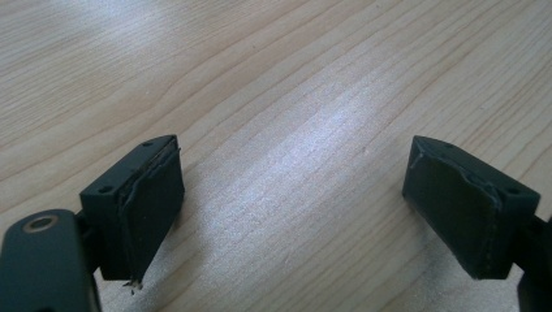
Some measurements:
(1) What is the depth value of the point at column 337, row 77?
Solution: Maybe 12.6 centimetres.
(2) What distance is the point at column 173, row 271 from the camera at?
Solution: Roughly 9.2 centimetres.
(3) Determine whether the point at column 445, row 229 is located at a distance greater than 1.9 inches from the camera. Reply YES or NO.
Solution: YES
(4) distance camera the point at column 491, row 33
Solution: It's roughly 13.9 centimetres from the lens.
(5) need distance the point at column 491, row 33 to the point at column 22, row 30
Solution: 22.7 centimetres or so.
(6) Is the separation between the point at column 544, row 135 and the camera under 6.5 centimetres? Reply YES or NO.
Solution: NO
